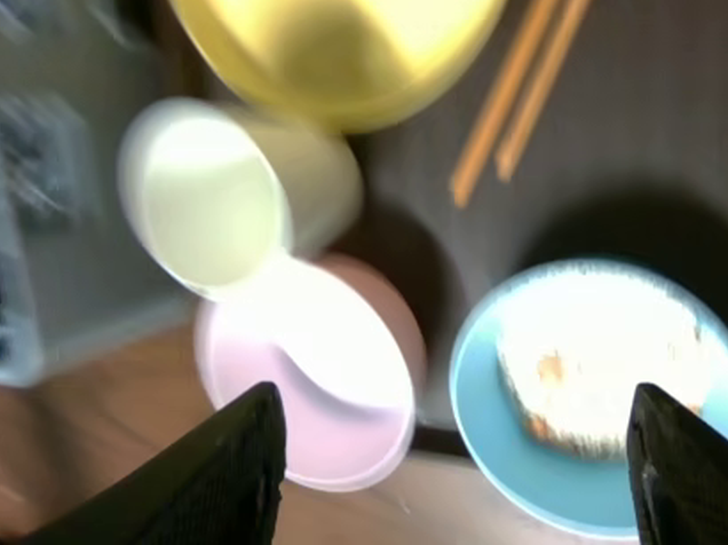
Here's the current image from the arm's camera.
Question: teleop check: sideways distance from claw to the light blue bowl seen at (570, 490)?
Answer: 2.2 inches right.

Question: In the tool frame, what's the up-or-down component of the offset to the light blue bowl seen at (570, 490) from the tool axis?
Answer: 6.0 inches down.

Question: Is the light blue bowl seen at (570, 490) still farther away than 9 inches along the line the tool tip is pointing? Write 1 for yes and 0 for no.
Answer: 0

